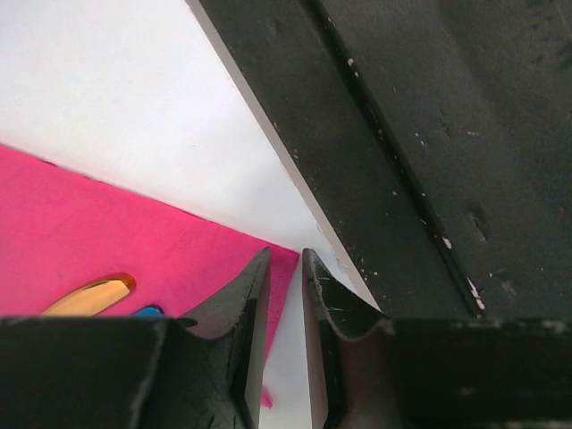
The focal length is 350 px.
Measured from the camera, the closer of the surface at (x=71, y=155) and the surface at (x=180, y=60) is the surface at (x=180, y=60).
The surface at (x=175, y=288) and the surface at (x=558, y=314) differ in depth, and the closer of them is the surface at (x=558, y=314).
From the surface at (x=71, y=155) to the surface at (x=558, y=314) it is 22.5 cm.
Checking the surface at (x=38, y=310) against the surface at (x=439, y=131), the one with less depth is the surface at (x=439, y=131).
